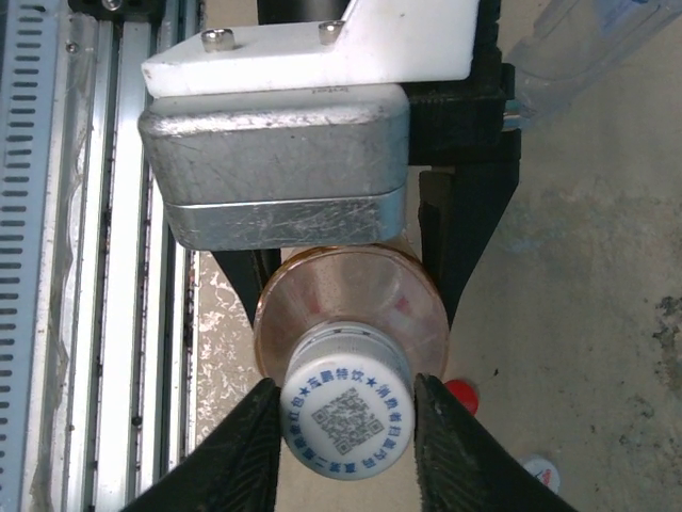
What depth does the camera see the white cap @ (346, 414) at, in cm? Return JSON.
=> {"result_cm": 8.6}
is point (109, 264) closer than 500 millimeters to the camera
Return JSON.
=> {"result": true}
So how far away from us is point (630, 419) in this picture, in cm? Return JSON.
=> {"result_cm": 33.2}
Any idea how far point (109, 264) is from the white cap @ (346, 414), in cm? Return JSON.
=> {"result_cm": 29.1}
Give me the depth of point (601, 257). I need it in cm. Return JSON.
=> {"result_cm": 34.7}
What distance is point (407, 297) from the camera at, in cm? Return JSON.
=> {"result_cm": 13.0}
